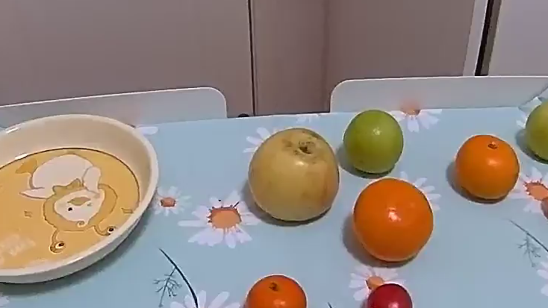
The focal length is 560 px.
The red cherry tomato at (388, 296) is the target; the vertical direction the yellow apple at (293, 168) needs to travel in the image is down.
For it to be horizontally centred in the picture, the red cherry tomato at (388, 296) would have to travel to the left.
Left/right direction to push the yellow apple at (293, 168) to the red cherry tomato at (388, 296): right.
